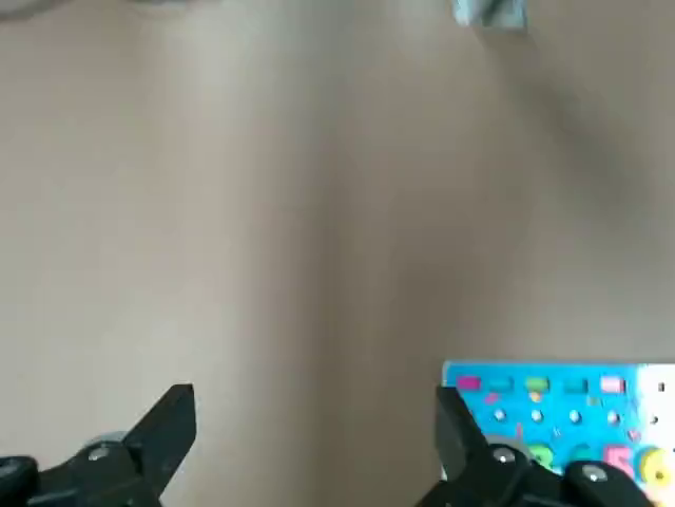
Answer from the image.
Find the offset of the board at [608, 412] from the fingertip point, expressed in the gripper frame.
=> Measured from the fingertips in the gripper frame, the board at [608, 412] lies 28.0 centimeters right, 13.9 centimeters down and 25.0 centimeters forward.
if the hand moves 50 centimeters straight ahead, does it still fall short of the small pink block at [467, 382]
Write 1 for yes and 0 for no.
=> 0
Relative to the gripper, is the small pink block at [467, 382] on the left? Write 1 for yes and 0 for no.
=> 0
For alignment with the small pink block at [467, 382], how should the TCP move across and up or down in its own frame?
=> In the gripper's frame, pointing the fingers straight at the small pink block at [467, 382] calls for a shift of 13.7 centimeters right and 11.0 centimeters down.
